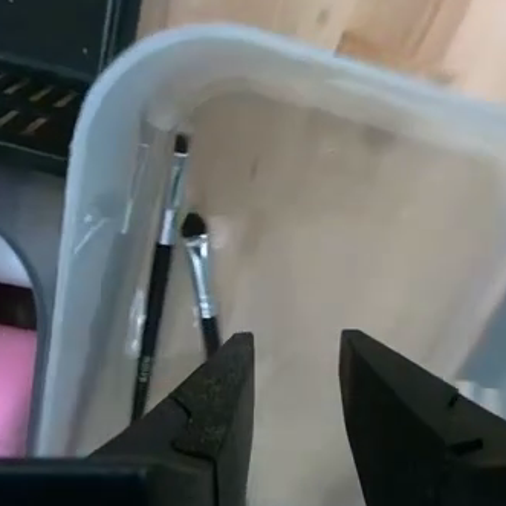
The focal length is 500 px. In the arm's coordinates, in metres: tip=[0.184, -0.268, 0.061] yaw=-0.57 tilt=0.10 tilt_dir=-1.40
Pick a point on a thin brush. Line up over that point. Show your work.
Thin brush: at (175, 191)
Spot straight below the gripper: (268, 237)
Gap right in the picture ≈ -0.031 m
Gap up in the picture ≈ 0.017 m
Picture right, in the arm's axes = (cos(yaw), sin(yaw)) = (cos(-0.57), sin(-0.57)) = (0.842, -0.540)
Picture up, in the arm's axes = (-sin(yaw), cos(yaw)) = (0.540, 0.842)
Move = gap right * picture right + gap up * picture up = -0.031 * (0.842, -0.540) + 0.017 * (0.540, 0.842) = (-0.017, 0.031) m
Goal = tip + move = (0.184, -0.268) + (-0.017, 0.031) = (0.167, -0.237) m
Distance to move = sqrt((-0.017)^2 + 0.031^2) = 0.035 m
Lined up before moving (within 0.02 m)? 0.035 >= 0.02, so no
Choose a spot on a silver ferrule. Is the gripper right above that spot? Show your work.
Silver ferrule: at (197, 243)
Spot straight below the gripper: (268, 237)
Gap right in the picture ≈ -0.025 m
Gap up in the picture ≈ -0.002 m
Picture right, in the arm's axes = (cos(yaw), sin(yaw)) = (cos(-0.57), sin(-0.57)) = (0.842, -0.540)
Picture up, in the arm's axes = (-sin(yaw), cos(yaw)) = (0.540, 0.842)
Move = gap right * picture right + gap up * picture up = -0.025 * (0.842, -0.540) + (-0.002) * (0.540, 0.842) = (-0.022, 0.012) m
Goal = tip + move = (0.184, -0.268) + (-0.022, 0.012) = (0.162, -0.256) m
Distance to move = sqrt((-0.022)^2 + 0.012^2) = 0.025 m
Lined up (within 0.02 m)? 0.025 >= 0.02, so no
